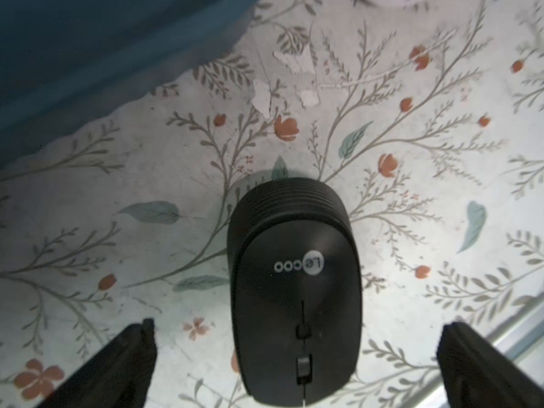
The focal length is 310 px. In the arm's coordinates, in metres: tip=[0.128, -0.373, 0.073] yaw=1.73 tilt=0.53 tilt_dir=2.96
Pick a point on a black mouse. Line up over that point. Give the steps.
Black mouse: pixel (296, 293)
Going straight down, the gripper lands at: (279, 300)
Offset right in the image ~ 0.006 m
Offset up in the image ~ 0.002 m
Image right, in the arm's axes = (cos(yaw), sin(yaw)) = (cos(1.73), sin(1.73)) = (-0.159, 0.987)
Image up, in the arm's axes = (-sin(yaw), cos(yaw)) = (-0.987, -0.159)
Move = offset right * image right + offset up * image up = 0.006 * (-0.159, 0.987) + 0.002 * (-0.987, -0.159) = (-0.003, 0.006) m
Goal = tip + move = (0.128, -0.373) + (-0.003, 0.006) = (0.125, -0.367) m
Distance to move = sqrt((-0.003)**2 + 0.006**2) = 0.007 m
Lined up before moving (within 0.02 m)? 0.007 < 0.02, so yes
